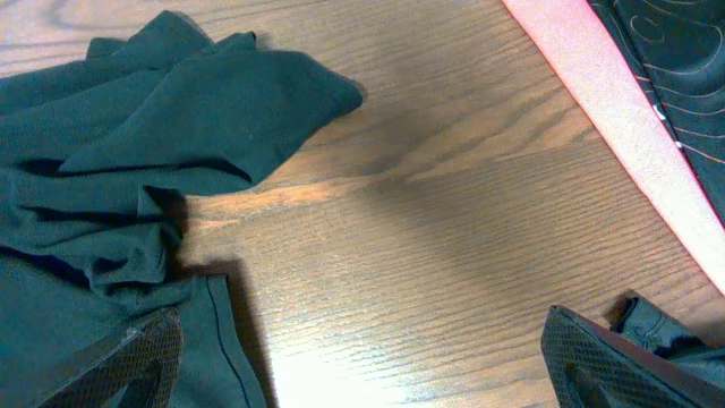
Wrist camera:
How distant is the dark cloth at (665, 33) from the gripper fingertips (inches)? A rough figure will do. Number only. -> 15
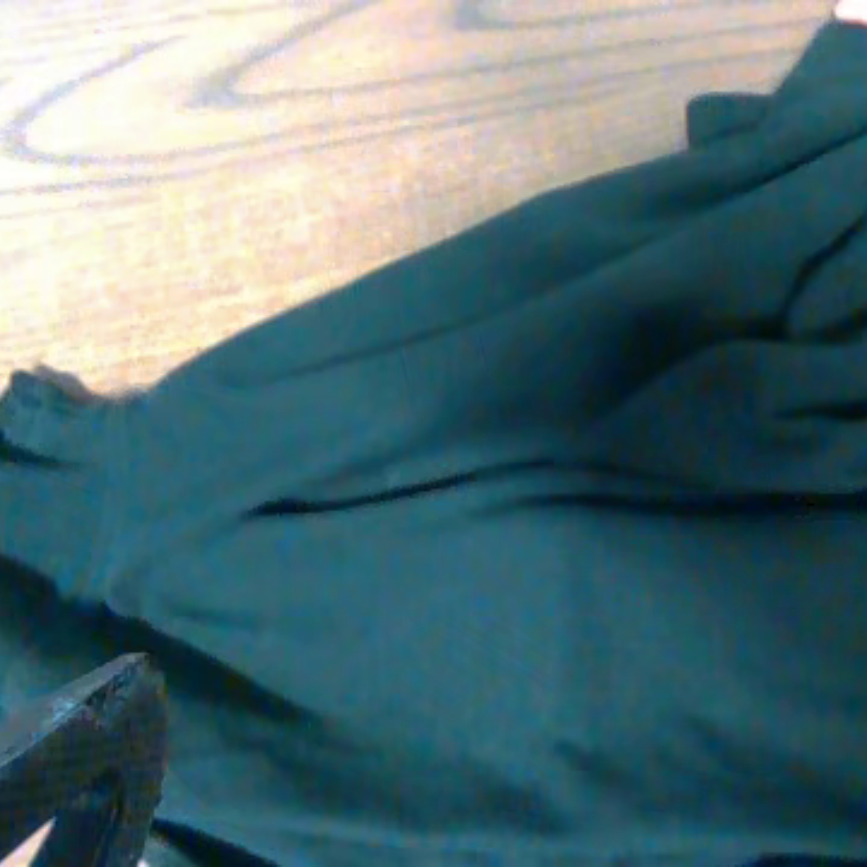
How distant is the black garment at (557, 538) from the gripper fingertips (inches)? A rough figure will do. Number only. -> 7
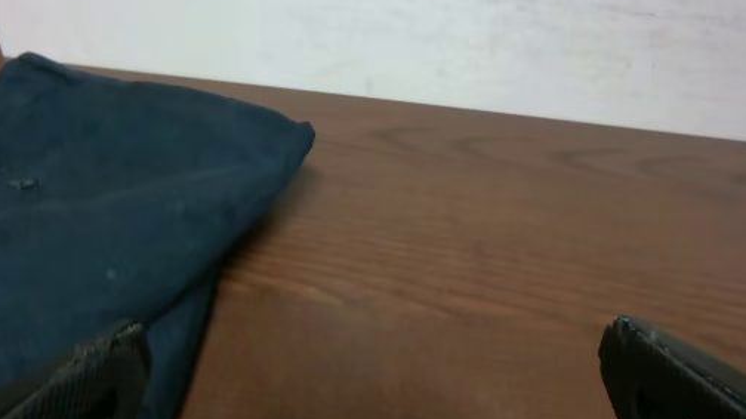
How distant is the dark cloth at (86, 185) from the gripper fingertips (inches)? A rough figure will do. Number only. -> 11
